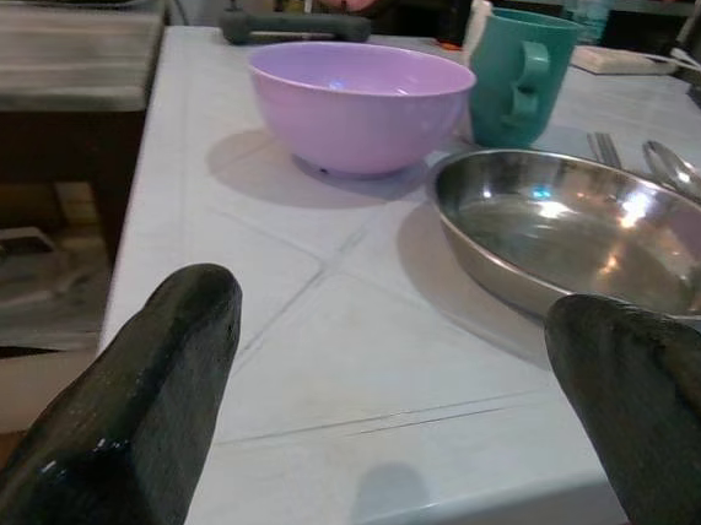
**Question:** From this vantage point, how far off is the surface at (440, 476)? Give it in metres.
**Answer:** Around 0.150 metres.

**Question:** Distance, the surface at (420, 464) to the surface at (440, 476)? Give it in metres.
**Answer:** They're about 0.007 metres apart.

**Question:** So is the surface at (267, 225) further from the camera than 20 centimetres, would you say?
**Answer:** yes

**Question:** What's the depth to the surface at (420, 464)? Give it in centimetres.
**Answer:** 15.3 centimetres or so.

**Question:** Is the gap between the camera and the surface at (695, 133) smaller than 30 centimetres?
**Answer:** no

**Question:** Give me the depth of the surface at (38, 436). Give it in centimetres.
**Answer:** 5.8 centimetres from the camera.

